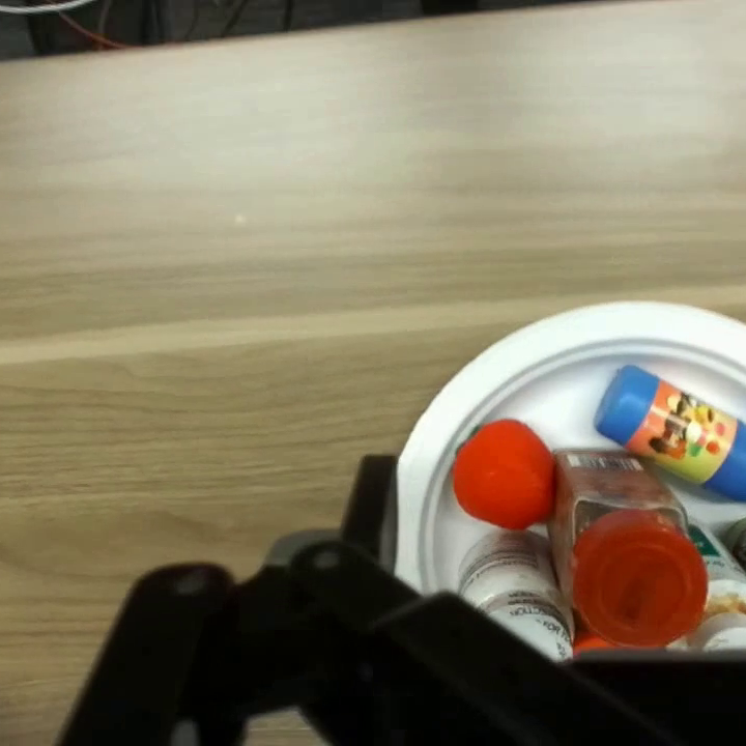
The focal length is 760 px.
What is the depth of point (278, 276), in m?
0.338
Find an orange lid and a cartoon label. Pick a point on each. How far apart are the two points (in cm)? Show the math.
Orange lid: pixel (638, 573), depth: about 24.1 cm
Cartoon label: pixel (685, 433), depth: about 30.7 cm
Gap across the image: about 5.2 cm
Depth gap = 30.7 - 24.1 = 6.6 cm
Straight-line distance = sqrt(gap across the image^2 + depth gap^2) = sqrt(5.2^2 + 6.6^2) = 8.4 cm
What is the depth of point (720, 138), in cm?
32.2
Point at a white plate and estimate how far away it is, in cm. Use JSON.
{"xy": [537, 379], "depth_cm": 33.5}
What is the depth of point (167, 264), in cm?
33.9
